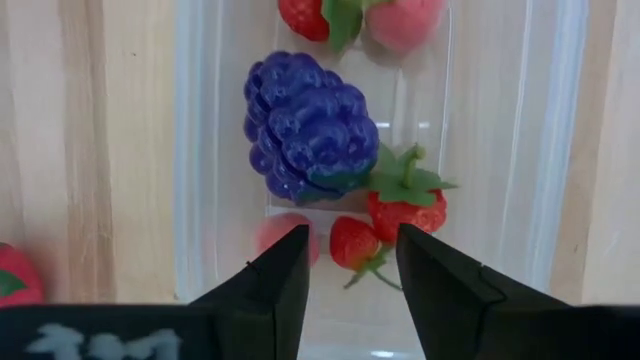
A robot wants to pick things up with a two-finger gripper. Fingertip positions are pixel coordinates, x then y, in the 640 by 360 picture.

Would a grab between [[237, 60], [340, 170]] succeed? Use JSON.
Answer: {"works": false, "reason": "finger_hits_object"}

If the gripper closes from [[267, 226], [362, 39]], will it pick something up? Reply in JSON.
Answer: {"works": true}

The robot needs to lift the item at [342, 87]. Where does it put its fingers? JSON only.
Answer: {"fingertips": [[237, 165], [444, 217]]}

